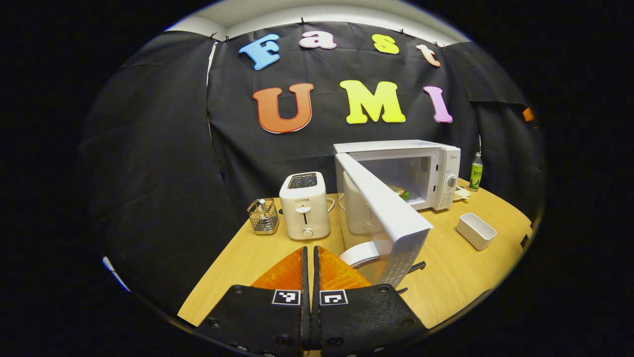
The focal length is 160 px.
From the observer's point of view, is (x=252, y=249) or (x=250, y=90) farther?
(x=250, y=90)

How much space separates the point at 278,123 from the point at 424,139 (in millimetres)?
810

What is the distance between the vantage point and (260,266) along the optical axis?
302mm

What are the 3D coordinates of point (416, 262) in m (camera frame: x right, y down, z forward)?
(0.221, 0.203, 0.252)

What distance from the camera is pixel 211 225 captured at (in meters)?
0.601

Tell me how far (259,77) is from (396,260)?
915 mm

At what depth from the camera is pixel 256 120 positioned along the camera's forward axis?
668 millimetres

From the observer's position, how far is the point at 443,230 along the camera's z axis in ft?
1.050

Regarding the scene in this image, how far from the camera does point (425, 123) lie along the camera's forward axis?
27.69 inches

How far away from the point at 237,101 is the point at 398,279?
88.9cm

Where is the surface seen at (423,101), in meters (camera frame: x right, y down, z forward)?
(0.635, -0.528, 0.661)

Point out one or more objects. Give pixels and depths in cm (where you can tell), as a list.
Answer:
- white rectangular tray [476,231]
- wire basket [263,216]
- white microwave oven [436,171]: 38.1 cm
- sandwich [398,191]
- white toaster [304,206]: 36.1 cm
- green bottle [476,171]

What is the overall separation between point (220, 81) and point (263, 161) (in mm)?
594

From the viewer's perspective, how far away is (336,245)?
36.8 centimetres

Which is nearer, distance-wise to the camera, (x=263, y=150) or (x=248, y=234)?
(x=248, y=234)

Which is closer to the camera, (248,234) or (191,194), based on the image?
(248,234)

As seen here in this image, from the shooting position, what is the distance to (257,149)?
2.310 ft

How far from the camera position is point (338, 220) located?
0.483 meters
